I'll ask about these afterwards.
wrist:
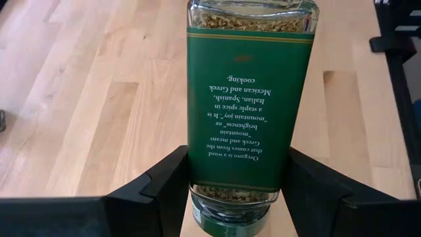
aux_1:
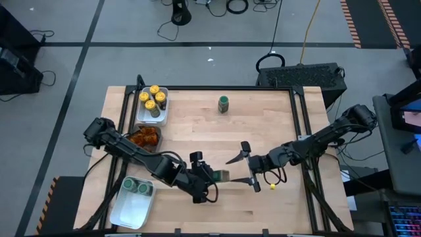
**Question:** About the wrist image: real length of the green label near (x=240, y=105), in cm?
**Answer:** ~6 cm

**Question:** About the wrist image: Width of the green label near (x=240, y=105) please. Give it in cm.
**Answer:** ~4 cm

